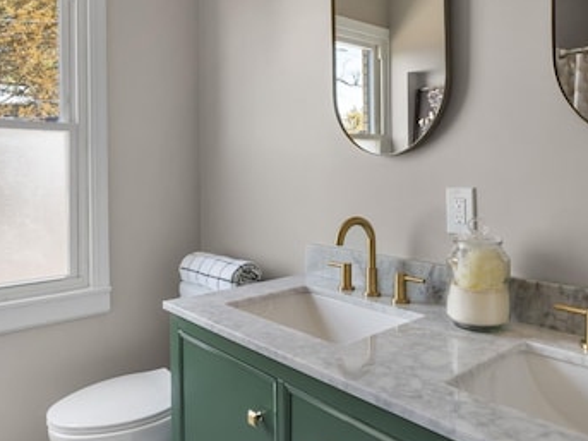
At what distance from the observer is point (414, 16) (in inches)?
54.8

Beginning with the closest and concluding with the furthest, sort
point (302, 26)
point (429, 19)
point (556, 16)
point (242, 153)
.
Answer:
1. point (556, 16)
2. point (429, 19)
3. point (302, 26)
4. point (242, 153)

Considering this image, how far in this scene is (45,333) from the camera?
2.00 meters

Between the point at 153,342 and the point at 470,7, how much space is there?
182cm

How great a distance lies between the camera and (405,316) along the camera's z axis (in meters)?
1.34

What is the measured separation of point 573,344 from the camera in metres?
1.08

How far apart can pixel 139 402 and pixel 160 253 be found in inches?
26.2

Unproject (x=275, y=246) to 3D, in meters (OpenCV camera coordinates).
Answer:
(-0.07, 0.09, 1.96)

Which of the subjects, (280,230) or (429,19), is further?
(280,230)

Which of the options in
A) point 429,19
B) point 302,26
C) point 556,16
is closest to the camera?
point 556,16

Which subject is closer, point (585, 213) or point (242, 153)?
point (585, 213)

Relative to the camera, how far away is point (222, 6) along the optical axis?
82.8 inches

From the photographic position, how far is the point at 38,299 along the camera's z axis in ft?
6.43

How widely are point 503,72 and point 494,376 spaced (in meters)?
0.71

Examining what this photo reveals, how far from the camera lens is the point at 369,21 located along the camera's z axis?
1.53 metres

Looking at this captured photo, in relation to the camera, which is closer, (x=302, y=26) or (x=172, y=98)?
(x=302, y=26)

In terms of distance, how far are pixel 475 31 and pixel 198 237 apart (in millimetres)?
1527

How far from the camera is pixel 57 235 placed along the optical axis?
80.2 inches

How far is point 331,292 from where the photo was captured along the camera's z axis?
1.59 meters

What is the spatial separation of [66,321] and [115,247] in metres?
0.33

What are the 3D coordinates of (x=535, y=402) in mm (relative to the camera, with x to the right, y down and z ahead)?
(475, 352, 1047)

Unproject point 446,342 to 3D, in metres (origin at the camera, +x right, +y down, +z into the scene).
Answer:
(0.32, 0.25, 1.11)

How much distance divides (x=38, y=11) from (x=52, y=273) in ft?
3.37
